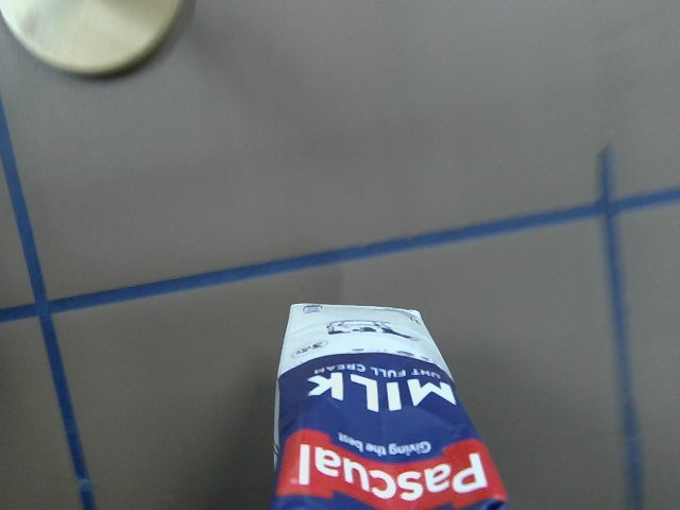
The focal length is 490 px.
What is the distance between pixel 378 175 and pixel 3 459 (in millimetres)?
346

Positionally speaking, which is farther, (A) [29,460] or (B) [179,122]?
(A) [29,460]

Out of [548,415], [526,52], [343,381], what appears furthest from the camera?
[548,415]

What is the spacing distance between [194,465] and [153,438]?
0.119 feet

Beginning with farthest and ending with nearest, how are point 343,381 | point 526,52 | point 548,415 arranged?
point 548,415
point 526,52
point 343,381

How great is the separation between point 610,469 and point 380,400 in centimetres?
26.9

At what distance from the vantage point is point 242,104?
336mm

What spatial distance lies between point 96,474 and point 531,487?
0.318 metres

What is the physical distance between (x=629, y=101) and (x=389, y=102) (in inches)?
6.28

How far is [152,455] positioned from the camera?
1.183 feet

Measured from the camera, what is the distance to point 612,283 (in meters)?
0.340

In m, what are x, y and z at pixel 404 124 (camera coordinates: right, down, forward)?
(0.043, -0.090, 0.334)

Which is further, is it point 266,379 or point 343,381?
point 266,379

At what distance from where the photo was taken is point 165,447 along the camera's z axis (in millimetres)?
360

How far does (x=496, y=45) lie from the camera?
32.6cm

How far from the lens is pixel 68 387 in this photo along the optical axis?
1.174 feet

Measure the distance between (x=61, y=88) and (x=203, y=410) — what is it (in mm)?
245

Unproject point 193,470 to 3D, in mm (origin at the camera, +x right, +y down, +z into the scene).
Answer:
(-107, 155, 361)

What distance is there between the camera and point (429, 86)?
330 millimetres

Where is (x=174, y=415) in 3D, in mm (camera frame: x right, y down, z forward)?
(-120, 114, 357)

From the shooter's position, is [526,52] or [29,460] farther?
[29,460]

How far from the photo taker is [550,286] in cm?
34.1

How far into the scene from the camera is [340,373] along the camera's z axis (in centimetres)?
19.2
